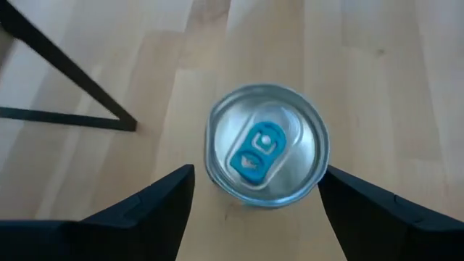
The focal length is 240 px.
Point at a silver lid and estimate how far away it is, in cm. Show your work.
Position in the image: (264, 102)
Opposite edges: (205, 145), (328, 145)
Span in the image = 328 − 205 = 123 px
Actual span ≈ 4.9 cm
Depth = focal length × actual span ÷ span in the image = 240 × 4.9 ÷ 123 = 9.6 cm
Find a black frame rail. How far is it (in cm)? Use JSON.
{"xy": [17, 25], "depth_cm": 10.3}
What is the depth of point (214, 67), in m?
0.261
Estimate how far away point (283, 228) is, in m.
0.208
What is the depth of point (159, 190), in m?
0.076
